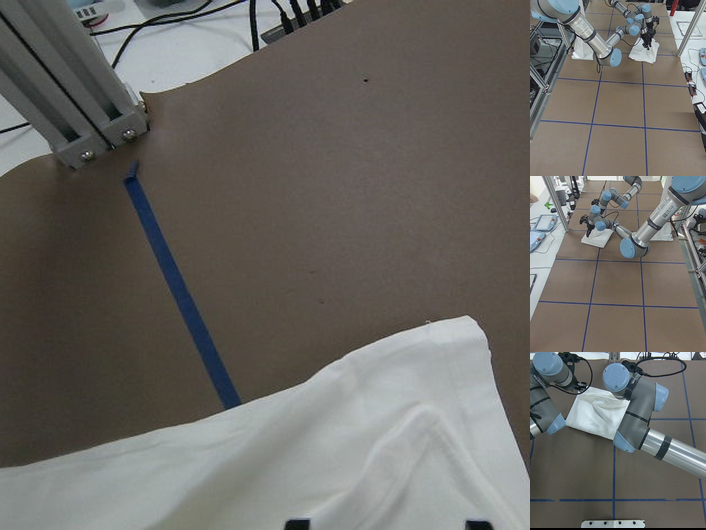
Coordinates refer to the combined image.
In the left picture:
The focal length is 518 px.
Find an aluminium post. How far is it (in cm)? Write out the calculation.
Position in the image: (61, 102)
Endpoints: (13, 106), (95, 42)
Size in the image = sqrt((95 - 13)**2 + (106 - 42)**2) = 104 px
Physical size ~ 6.5 cm
Distance = focal length * physical size / size in the image = 518 * 6.5 / 104 = 32.4 cm
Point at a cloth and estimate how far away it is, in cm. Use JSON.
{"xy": [353, 447], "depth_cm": 27.5}
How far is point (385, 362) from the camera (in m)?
0.293
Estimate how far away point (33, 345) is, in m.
0.327
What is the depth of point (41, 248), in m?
0.358
